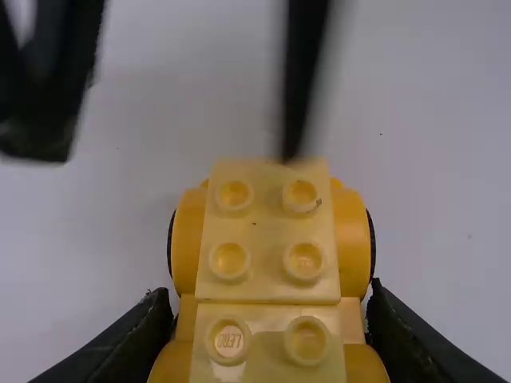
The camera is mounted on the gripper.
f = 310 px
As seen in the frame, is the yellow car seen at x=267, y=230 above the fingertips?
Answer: yes
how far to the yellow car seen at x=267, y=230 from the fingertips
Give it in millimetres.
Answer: 33 mm
